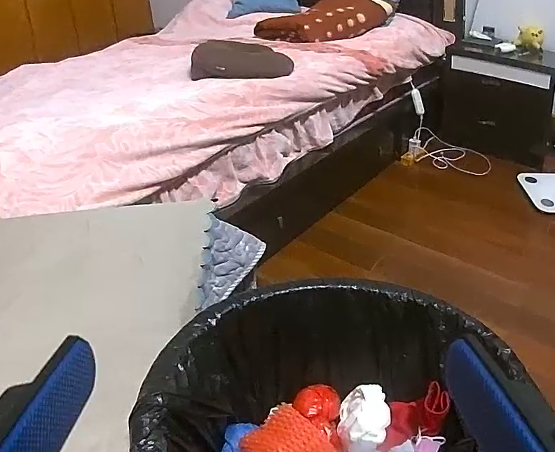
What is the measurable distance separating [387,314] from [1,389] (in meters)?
0.431

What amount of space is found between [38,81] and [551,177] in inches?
87.93

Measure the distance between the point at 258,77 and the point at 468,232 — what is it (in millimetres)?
834

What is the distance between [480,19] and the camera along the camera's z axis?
177.9cm

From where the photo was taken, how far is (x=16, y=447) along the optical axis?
70 mm

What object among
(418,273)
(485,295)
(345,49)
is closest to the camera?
(485,295)

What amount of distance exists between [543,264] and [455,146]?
0.850 m

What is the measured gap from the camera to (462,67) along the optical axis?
1.645 meters

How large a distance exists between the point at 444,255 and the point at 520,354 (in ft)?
1.384

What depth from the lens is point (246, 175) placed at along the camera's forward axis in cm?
115.5

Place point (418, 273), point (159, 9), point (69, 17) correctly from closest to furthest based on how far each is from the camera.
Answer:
point (418, 273), point (69, 17), point (159, 9)

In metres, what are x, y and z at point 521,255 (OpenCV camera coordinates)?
(0.772, 0.093, 1.202)

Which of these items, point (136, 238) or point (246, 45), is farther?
point (246, 45)

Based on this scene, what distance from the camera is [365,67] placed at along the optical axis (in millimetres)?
1393

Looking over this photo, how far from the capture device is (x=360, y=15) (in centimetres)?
169.8

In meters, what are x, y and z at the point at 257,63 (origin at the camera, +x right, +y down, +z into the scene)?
(-0.059, -0.487, 1.229)

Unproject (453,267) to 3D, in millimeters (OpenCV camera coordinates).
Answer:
(523, 125, 1202)

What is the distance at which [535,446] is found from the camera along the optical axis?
68mm

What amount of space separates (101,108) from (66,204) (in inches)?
14.33

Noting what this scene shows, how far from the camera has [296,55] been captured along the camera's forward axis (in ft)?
4.597

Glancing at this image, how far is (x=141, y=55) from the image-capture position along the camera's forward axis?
1.767 m

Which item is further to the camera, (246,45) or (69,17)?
(69,17)

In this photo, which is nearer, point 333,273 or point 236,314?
point 236,314
